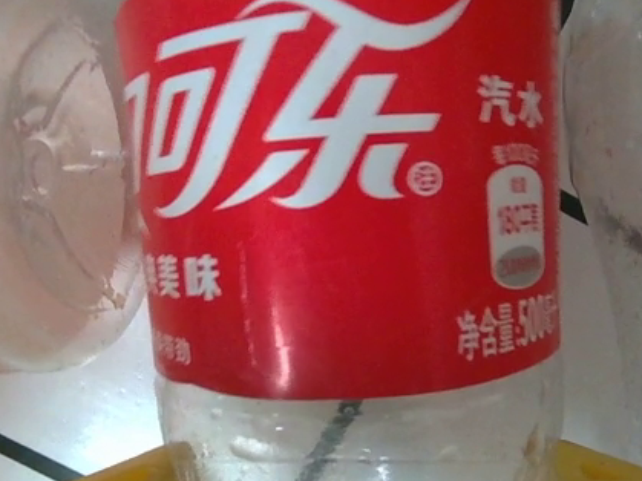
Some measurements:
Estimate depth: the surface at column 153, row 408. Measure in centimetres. roughly 12.8 cm
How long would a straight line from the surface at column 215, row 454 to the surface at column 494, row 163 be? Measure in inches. roughly 1.8 in
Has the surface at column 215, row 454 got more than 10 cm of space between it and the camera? no
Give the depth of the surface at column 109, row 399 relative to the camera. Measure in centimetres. roughly 12.8 cm
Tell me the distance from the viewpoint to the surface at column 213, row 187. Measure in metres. roughly 0.063 m
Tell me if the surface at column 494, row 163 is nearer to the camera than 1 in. no
